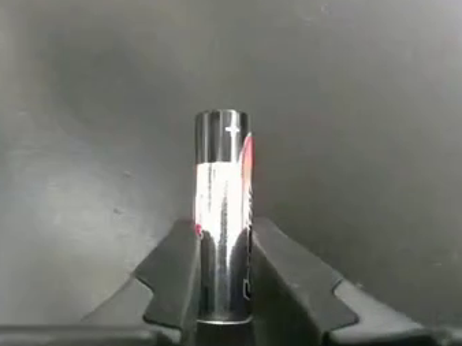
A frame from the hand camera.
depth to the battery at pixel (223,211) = 10cm.
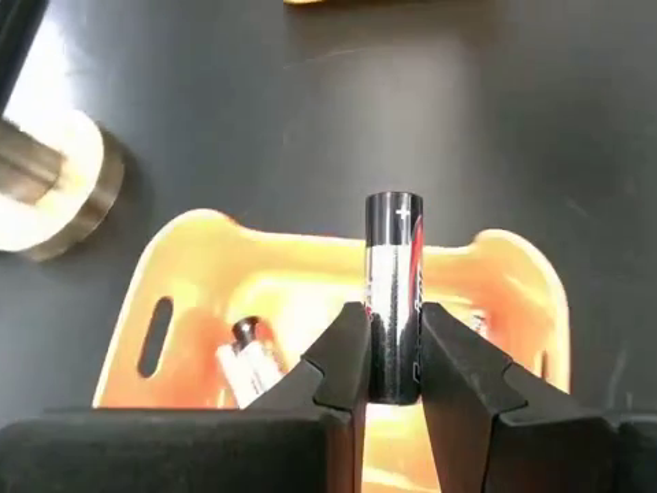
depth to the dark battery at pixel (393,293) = 10cm.
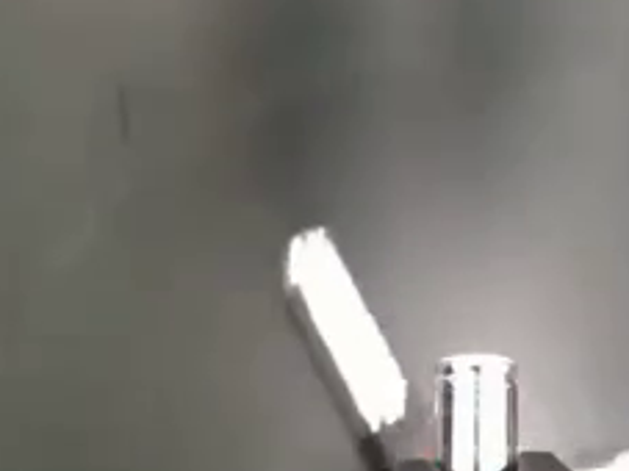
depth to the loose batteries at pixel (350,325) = 15cm.
